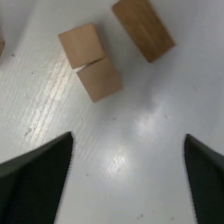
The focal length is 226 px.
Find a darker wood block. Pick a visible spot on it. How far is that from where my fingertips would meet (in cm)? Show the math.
Where the fingertips would meet: at (126, 136), depth ~ 14.9 cm
Darker wood block: at (142, 24), depth ~ 19.8 cm
Forward = object depth - fingertip depth = 19.8 - 14.9 = 4.9 cm
Right of the fingertips ~ 1.2 cm
Down from the fingertips ~ -9.3 cm
Distance = sqrt(forward**2 + right**2 + down**2) = sqrt(4.9**2 + 1.2**2 + (-9.3)**2) = 10.6 cm
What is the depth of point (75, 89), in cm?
22.2
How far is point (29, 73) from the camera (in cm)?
21.4
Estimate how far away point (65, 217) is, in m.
0.259
